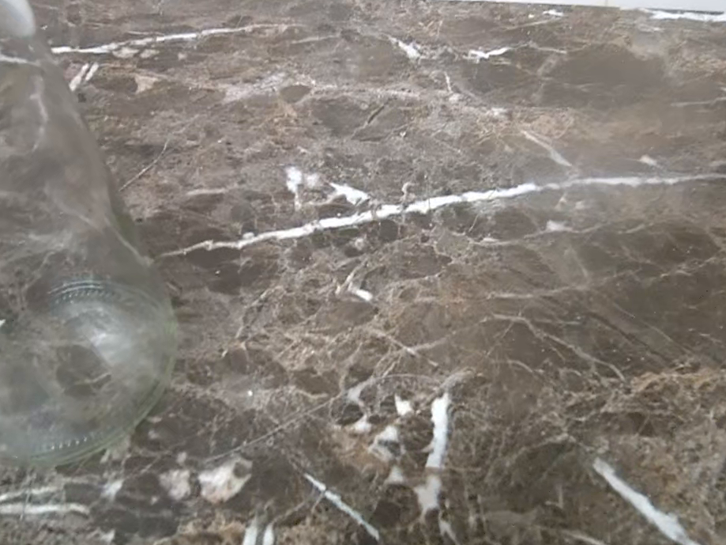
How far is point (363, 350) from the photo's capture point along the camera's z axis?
0.202 metres

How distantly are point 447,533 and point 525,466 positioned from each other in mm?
34

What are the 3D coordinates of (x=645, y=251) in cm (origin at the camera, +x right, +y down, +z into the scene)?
(12.5, -0.8, 22.9)

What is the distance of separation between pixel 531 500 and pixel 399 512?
4.3 centimetres

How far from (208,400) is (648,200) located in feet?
0.697

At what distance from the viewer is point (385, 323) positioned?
0.208 meters

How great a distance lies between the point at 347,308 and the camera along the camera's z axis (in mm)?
213

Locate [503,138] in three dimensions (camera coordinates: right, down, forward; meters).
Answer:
(0.074, -0.065, 0.274)

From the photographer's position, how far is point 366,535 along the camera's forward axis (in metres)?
0.163

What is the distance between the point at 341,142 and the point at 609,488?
189mm

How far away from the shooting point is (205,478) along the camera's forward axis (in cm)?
17.5

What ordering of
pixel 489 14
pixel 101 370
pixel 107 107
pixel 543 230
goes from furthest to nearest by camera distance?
pixel 489 14 > pixel 107 107 > pixel 543 230 > pixel 101 370

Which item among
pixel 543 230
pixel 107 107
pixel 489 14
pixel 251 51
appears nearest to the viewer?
pixel 543 230

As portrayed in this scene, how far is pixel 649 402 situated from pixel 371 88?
20.6 centimetres

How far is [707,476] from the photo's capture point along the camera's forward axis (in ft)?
0.560

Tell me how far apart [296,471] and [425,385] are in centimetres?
5.3

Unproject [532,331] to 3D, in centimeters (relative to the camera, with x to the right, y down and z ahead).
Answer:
(6.7, 2.2, 20.5)

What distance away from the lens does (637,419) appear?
18.3 centimetres

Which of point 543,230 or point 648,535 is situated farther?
point 543,230

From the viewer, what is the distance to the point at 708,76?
30.7 cm

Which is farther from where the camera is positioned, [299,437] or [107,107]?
[107,107]

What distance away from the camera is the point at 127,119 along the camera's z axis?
0.938ft

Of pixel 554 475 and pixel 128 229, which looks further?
pixel 128 229
